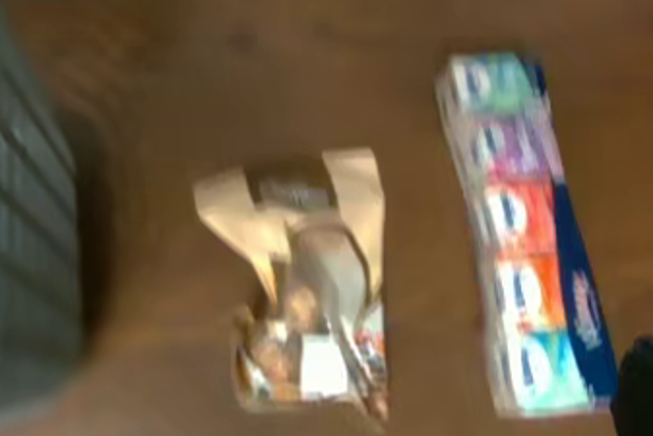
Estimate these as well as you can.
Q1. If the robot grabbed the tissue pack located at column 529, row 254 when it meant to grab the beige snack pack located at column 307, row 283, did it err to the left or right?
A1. right

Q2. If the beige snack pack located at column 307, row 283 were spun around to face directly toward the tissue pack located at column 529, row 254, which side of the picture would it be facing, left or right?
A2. right

